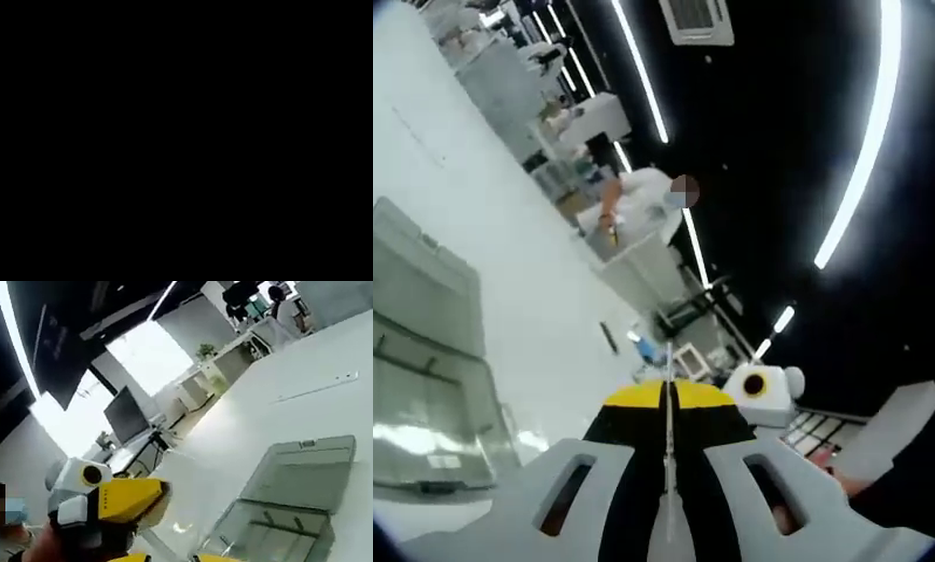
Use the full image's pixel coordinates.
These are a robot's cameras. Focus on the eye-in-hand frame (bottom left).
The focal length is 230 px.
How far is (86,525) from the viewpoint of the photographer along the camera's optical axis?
5.55 inches

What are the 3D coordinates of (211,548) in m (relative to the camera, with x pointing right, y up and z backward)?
(0.040, -0.179, -0.288)

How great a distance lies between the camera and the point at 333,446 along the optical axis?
0.891 feet

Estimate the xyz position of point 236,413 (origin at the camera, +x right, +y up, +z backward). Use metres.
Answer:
(0.181, 0.032, -0.809)

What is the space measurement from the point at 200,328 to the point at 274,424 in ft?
19.02

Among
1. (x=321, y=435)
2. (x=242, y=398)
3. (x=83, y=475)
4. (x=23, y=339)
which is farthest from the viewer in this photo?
(x=23, y=339)

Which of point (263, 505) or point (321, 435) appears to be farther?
point (321, 435)

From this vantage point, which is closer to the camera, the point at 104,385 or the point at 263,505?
the point at 263,505

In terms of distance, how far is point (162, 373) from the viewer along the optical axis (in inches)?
205.80

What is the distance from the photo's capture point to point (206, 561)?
3.45 inches

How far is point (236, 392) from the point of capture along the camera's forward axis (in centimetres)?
104.7

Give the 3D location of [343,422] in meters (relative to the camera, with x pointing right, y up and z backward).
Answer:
(0.293, 0.010, -0.351)

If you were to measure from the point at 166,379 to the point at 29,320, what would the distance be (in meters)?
3.32

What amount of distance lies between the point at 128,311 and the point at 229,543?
5059mm

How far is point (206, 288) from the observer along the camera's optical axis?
5442mm

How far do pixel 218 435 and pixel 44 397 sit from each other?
175.85 inches

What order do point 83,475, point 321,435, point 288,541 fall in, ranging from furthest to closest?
point 321,435, point 288,541, point 83,475

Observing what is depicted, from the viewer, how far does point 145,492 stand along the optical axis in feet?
0.42

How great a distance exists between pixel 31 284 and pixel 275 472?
3.15 m

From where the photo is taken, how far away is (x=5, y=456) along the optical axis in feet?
11.46

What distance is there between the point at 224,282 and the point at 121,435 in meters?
5.62

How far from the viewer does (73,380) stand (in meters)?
1.00

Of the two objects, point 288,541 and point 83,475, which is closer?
point 83,475
